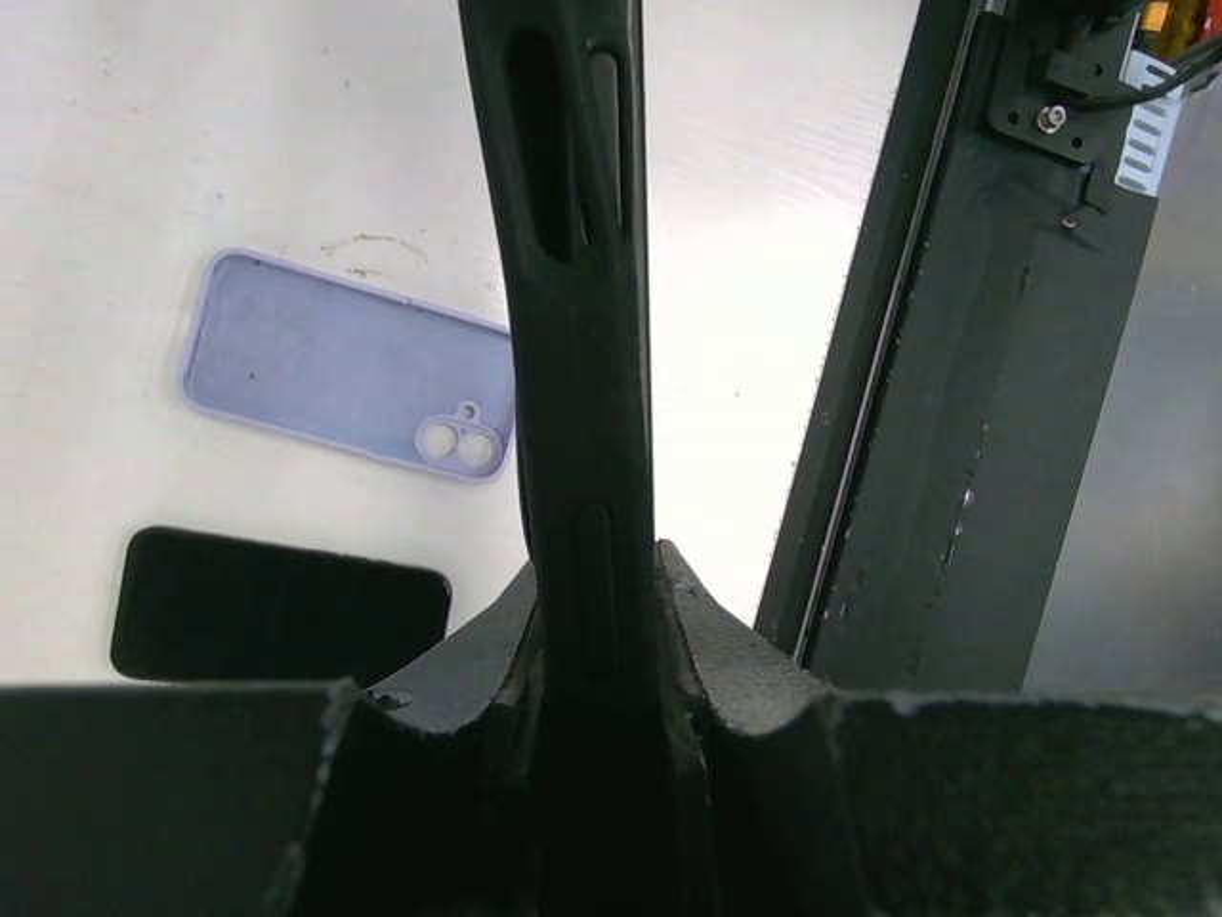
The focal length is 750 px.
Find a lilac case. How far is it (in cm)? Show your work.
Location: (308, 354)
Edges: (334, 444), (376, 293)
Apparent span = √((376 − 334)² + (444 − 293)²) = 157 px
Physical span ≈ 7.2 cm
Distance = focal length × physical span / apparent span = 750 × 7.2 / 157 = 34.4 cm
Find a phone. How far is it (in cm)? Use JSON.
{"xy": [214, 606], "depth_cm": 33.5}
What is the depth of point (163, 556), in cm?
33.2
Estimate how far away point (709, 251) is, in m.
0.37
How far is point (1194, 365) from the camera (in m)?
0.41
